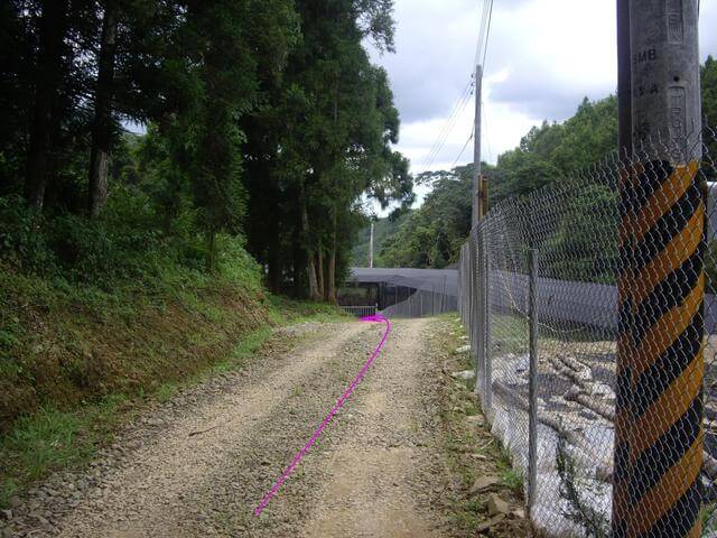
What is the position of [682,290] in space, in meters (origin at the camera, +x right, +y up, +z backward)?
(1.16, -0.08, -2.07)

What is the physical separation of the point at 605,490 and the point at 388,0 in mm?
19674

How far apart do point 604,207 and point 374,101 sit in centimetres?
1824

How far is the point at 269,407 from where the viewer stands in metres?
6.39

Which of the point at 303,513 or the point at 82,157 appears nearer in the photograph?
the point at 303,513

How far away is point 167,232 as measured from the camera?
11656mm

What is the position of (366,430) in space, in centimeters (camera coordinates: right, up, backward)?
(8, -155, -554)

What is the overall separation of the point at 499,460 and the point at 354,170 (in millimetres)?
15372

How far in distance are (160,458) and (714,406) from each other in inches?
158

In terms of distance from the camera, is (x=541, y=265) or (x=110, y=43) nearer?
(x=541, y=265)

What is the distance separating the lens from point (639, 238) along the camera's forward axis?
221 centimetres

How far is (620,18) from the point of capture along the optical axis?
94.8 inches

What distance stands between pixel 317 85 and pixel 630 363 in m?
17.3

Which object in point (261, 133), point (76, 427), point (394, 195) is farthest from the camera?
point (394, 195)

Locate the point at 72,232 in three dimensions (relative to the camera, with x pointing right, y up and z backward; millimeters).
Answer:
(-3784, 481, -7648)

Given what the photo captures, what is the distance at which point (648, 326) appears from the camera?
85.4 inches

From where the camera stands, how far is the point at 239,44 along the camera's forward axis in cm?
921

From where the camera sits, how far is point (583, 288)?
2777 mm

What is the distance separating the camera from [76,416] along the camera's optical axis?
18.2ft

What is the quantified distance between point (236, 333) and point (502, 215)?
7154mm

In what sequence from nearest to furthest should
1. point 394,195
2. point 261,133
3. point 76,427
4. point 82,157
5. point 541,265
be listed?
1. point 541,265
2. point 76,427
3. point 82,157
4. point 261,133
5. point 394,195

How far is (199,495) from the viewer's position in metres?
4.08
